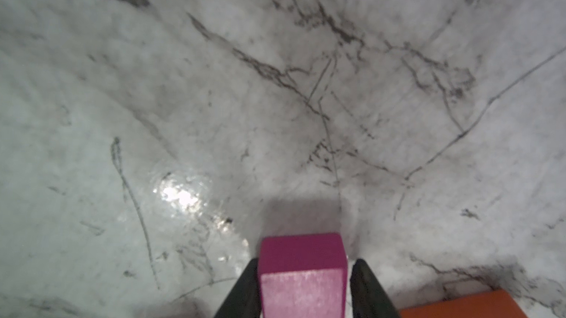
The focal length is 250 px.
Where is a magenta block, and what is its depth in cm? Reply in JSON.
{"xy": [301, 262], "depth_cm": 8.4}
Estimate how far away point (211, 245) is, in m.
0.093
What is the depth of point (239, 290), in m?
0.075
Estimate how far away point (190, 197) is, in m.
0.086
